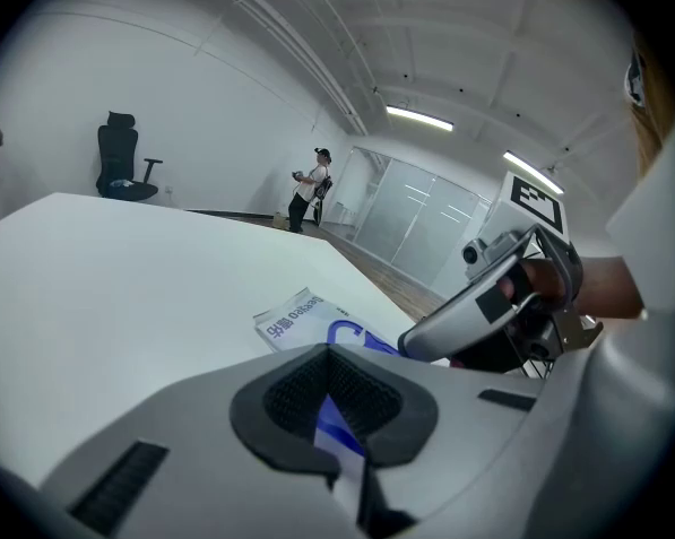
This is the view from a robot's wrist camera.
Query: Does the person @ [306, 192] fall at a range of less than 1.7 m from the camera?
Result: no
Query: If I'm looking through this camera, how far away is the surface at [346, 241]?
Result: around 448.5 cm
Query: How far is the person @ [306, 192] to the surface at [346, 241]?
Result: around 218.3 cm
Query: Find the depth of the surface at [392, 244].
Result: around 401.0 cm
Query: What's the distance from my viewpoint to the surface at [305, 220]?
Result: around 449.1 cm
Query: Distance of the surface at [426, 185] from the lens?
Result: around 342.0 cm
